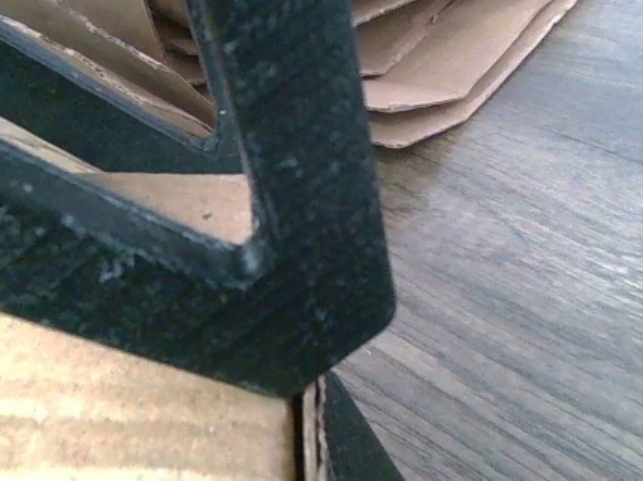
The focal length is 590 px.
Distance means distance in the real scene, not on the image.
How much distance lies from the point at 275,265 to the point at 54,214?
0.054 feet

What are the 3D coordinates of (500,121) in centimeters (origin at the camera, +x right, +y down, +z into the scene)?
(7.2, -4.9, 24.1)

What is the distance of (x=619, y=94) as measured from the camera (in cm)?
25.2

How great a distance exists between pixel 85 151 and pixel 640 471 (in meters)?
0.138

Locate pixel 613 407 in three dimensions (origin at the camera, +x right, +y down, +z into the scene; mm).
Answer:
(72, 41, 152)

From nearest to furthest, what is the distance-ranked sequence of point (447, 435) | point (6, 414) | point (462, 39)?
point (6, 414)
point (447, 435)
point (462, 39)

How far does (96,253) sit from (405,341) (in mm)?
136

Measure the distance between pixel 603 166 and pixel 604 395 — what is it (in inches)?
3.80

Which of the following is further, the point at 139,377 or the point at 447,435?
the point at 447,435

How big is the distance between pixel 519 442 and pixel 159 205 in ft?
0.387

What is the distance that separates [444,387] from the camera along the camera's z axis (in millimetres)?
157

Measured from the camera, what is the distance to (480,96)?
0.247m

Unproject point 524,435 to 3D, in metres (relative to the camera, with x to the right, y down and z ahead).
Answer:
(0.048, 0.047, 0.148)

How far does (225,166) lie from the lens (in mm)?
88

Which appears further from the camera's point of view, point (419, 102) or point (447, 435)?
point (419, 102)

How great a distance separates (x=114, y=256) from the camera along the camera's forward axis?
4.0 centimetres

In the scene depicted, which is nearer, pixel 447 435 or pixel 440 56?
pixel 447 435

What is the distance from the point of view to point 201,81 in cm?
24.3

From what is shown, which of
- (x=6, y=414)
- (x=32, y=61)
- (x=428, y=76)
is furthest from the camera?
(x=428, y=76)

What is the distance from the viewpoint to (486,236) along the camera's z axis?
0.641 ft

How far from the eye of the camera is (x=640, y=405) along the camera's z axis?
0.153 metres

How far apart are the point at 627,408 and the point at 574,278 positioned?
42 millimetres

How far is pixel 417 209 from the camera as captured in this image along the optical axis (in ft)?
0.673
